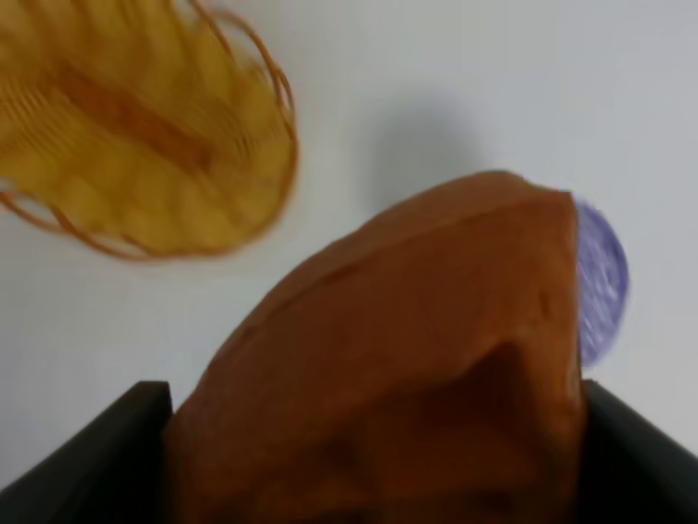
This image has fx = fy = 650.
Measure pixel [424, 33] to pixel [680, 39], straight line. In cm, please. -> Straight line: 12.2 cm.
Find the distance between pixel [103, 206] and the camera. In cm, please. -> Maybe 32.1 cm.
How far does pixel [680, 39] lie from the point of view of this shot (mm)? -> Around 318 mm.
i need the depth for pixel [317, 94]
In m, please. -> Close to 0.322 m.
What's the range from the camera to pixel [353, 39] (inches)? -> About 12.8 in.
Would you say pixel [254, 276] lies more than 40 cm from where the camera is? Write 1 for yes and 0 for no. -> 0
